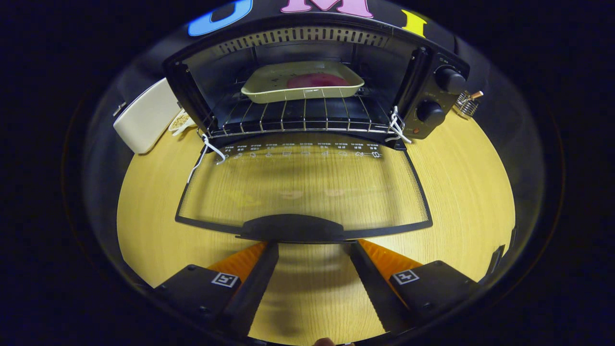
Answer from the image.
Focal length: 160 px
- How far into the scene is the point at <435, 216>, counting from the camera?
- 0.151 m
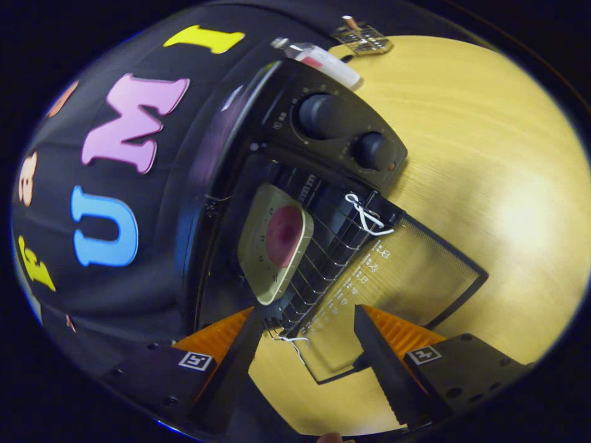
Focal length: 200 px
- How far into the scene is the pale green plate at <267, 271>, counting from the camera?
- 0.250 m
